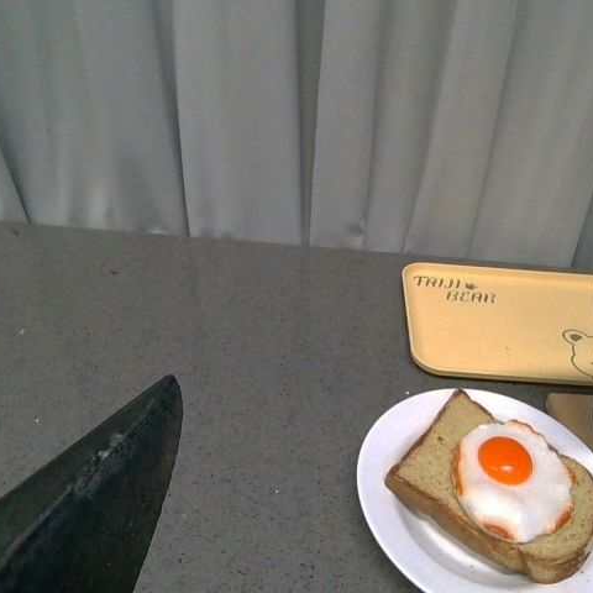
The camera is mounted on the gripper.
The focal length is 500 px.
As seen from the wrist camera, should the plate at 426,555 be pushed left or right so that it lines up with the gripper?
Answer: Left
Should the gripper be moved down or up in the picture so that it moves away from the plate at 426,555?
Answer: Up
